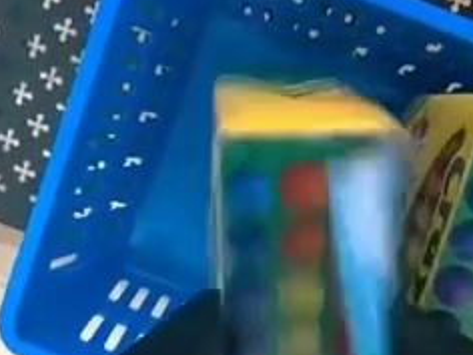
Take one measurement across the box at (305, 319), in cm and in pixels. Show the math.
Actual size ≈ 2.3 cm
Opposite edges: (226, 318), (388, 322)
Size in pixels = √((388 − 226)² + (322 − 318)²) = 162 px
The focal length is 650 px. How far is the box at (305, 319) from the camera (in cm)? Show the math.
Distance from the camera = focal length × actual size / size in pixels = 650 × 2.3 / 162 = 9.2 cm
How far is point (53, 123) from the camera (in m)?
0.209
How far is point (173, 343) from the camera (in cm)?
8.2
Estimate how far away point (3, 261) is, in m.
0.367
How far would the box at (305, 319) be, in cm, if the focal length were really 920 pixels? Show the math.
Distance from the camera = focal length × actual size / size in pixels = 920 × 2.3 / 162 = 13.1 cm
